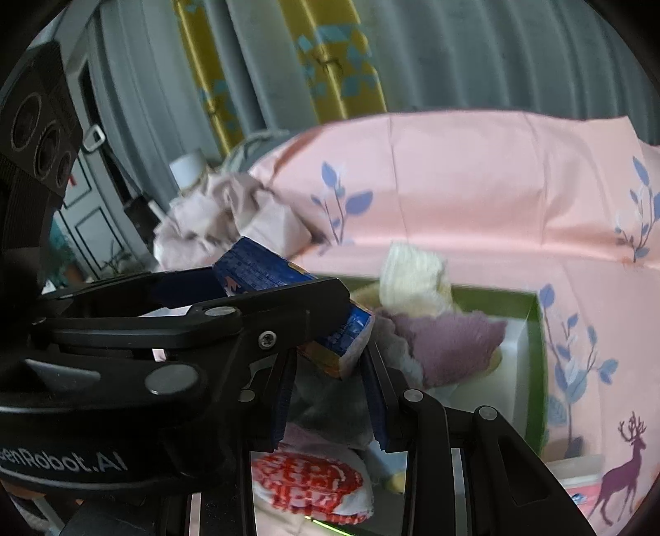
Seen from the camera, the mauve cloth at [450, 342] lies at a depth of 10.5 cm.
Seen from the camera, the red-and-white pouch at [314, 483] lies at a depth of 9.7 cm.
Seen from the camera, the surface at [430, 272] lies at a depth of 17.1 cm.
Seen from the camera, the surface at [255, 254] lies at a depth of 11.1 cm.
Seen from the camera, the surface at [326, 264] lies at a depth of 38.6 cm.
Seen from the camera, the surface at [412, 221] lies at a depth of 38.5 cm.
